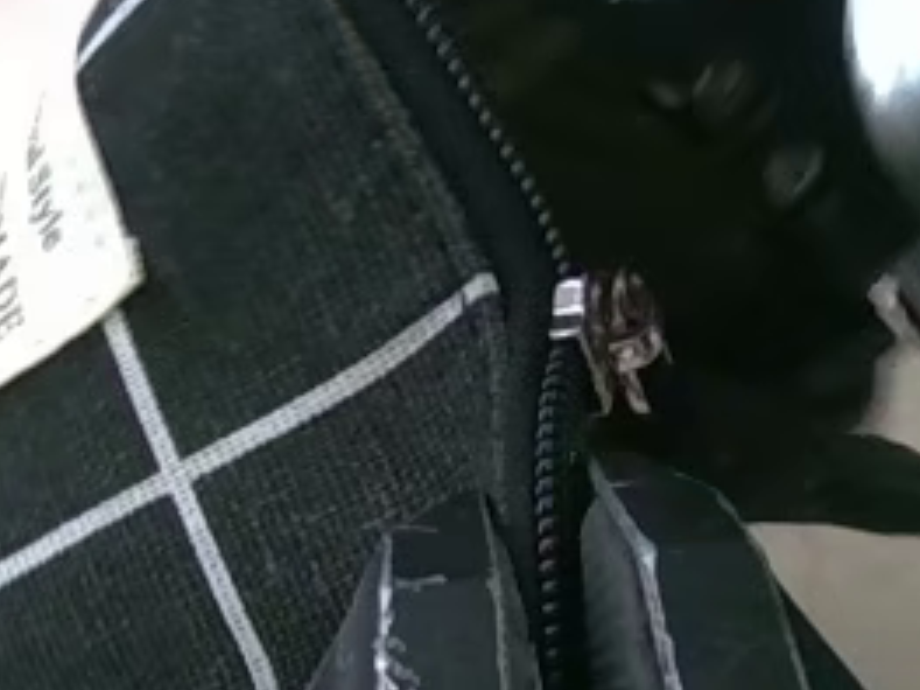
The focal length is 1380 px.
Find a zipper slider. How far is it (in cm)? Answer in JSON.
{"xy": [603, 309], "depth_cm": 9.9}
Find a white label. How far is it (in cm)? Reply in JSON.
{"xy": [50, 267], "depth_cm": 13.3}
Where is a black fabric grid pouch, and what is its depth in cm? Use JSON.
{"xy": [89, 583], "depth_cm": 11.7}
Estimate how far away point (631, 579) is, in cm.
7.5
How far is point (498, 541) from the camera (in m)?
0.08
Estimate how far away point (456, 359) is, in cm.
10.2
